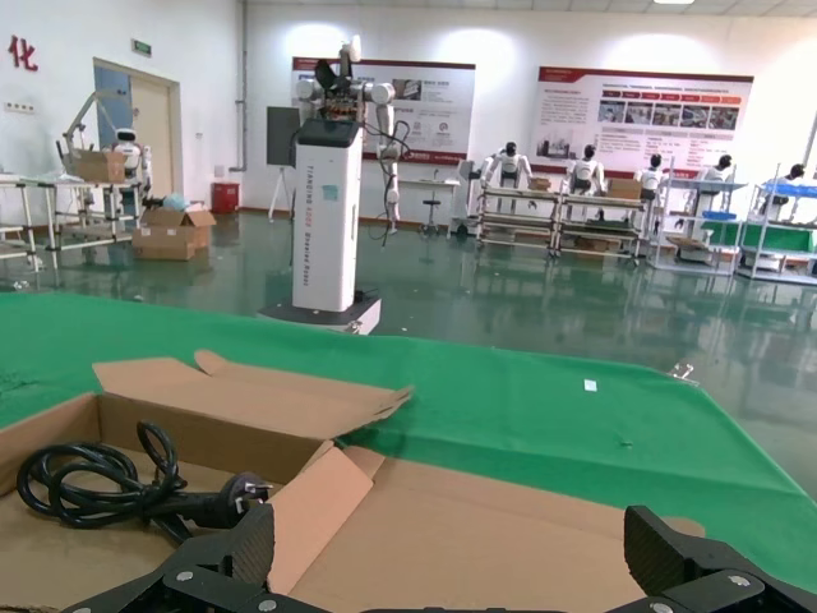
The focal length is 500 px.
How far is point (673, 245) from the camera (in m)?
5.969
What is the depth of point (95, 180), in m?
4.678
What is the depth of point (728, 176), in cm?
602.3
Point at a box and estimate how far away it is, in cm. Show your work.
Pixel: (97, 166)
Opposite edges: (65, 164), (123, 168)
Apparent size = sqrt((123 - 65)^2 + (168 - 164)^2) = 58 px
True size ≈ 55.1 cm
Distance from the camera = focal length * true size / apparent size = 500 * 55.1 / 58 = 475.0 cm
